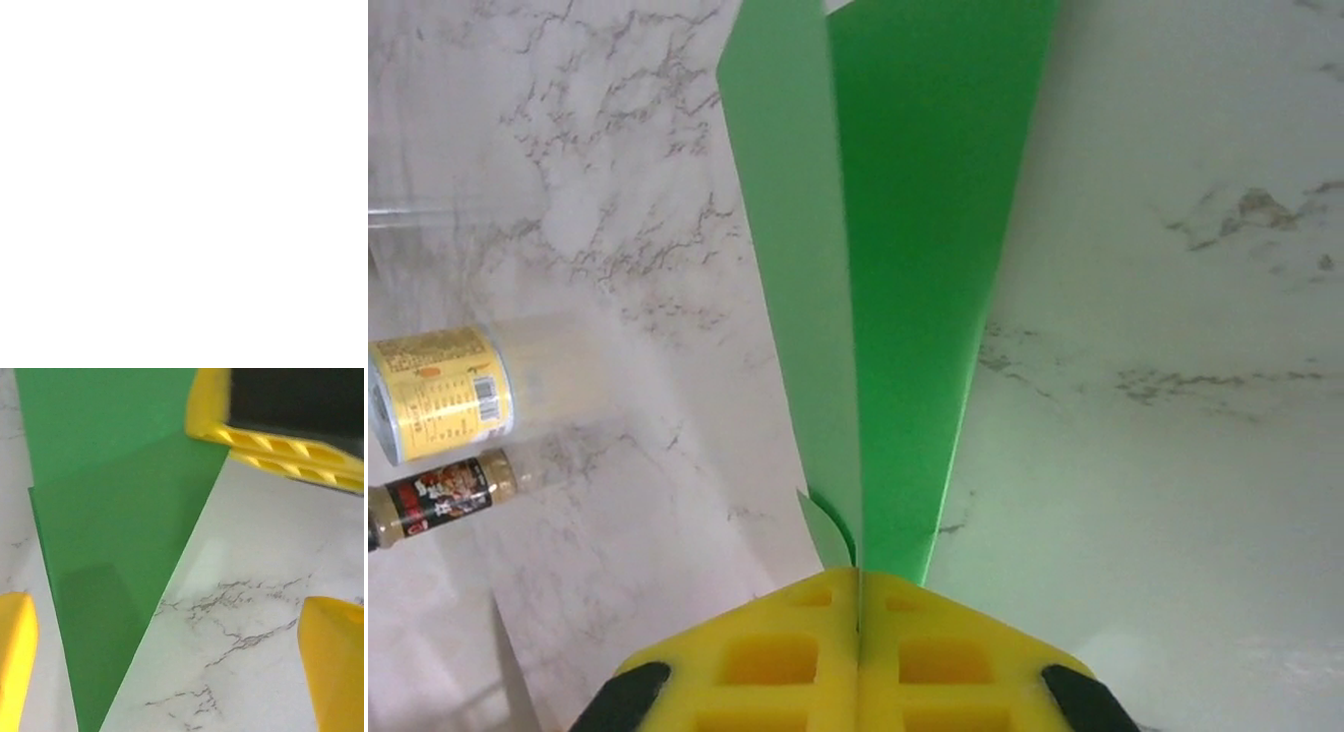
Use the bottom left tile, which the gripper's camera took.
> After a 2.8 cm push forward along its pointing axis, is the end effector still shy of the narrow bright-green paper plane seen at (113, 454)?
yes
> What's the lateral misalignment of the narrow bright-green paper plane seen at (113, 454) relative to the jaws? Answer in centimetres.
left 2.1 cm
